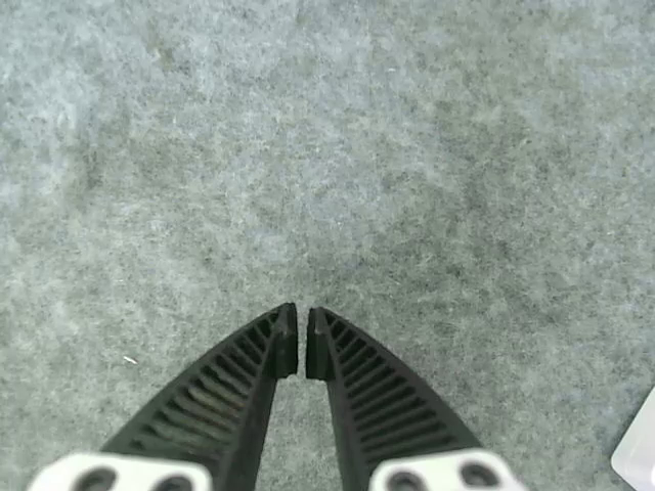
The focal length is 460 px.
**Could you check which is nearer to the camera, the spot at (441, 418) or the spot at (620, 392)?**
The spot at (441, 418).

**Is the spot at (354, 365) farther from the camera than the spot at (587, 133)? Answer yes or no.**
No.

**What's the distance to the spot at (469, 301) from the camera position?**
6.5 in.

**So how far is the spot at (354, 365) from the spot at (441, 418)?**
1.0 in.

